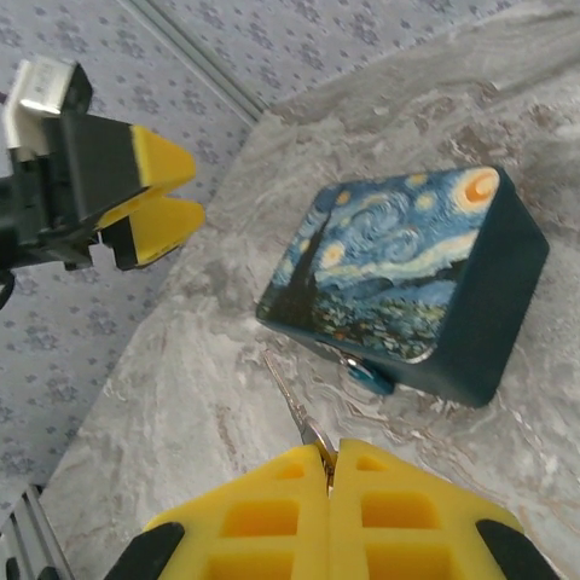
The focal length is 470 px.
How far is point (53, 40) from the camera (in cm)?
68.6
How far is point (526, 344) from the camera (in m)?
0.29
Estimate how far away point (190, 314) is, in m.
0.62
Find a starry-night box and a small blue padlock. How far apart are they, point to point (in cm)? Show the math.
Starry-night box: pixel (400, 261), depth ≈ 28.6 cm
Small blue padlock: pixel (369, 377), depth ≈ 32.4 cm
Gap across the image ≈ 7.9 cm
Depth gap = 32.4 - 28.6 = 3.8 cm
Distance = sqrt(gap across the image^2 + depth gap^2) = sqrt(7.9^2 + 3.8^2) = 8.8 cm
